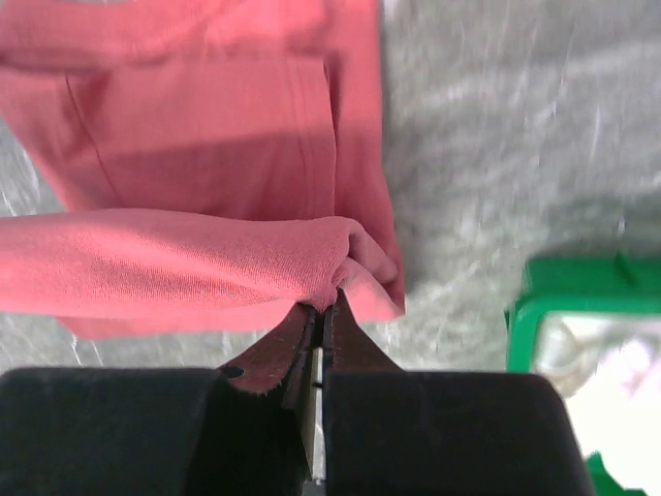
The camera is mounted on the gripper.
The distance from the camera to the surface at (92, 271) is 18.7 centimetres.
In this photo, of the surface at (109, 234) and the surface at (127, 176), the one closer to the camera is the surface at (109, 234).
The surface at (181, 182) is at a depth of 27.9 centimetres.
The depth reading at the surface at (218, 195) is 27.6 centimetres.
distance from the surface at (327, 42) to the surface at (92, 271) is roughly 16.7 centimetres
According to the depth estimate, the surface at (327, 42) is 22.0 centimetres from the camera.
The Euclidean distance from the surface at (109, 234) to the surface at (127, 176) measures 11.8 centimetres.
